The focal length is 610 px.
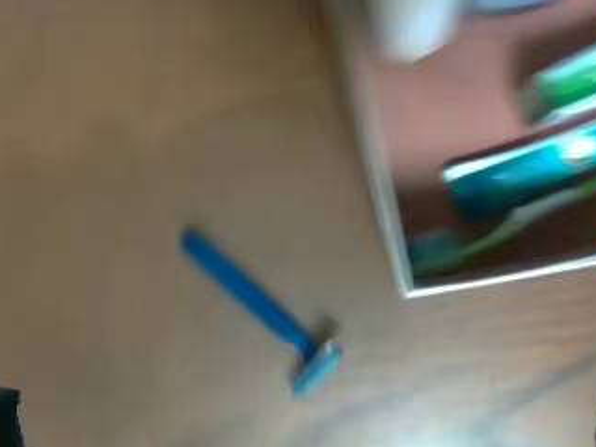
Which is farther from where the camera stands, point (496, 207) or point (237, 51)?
point (237, 51)

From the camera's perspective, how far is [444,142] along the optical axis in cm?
35.1

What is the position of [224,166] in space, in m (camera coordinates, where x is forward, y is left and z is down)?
(0.367, 0.045, -0.035)

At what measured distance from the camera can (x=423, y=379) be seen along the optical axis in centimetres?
34.8

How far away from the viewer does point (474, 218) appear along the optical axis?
34.7 cm

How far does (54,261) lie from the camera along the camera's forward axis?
1.234 ft

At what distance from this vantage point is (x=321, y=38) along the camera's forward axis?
14.30 inches

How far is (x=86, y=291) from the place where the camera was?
373 mm

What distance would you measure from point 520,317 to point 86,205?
26.7cm

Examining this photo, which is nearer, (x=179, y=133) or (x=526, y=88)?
(x=526, y=88)

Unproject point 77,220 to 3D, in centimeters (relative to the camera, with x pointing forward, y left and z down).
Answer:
(37.6, 13.7, -0.2)

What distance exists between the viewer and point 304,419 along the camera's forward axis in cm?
35.5

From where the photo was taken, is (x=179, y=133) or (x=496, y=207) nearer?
(x=496, y=207)

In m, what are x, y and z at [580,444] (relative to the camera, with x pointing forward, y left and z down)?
(0.337, -0.156, 0.122)

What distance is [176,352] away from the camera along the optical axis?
365 mm

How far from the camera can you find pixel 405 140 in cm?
35.4

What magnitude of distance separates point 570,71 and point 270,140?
168 mm

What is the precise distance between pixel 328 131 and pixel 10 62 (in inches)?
8.32

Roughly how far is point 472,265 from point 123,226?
0.686 feet

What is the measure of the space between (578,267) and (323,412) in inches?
6.40

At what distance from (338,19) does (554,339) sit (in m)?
0.23
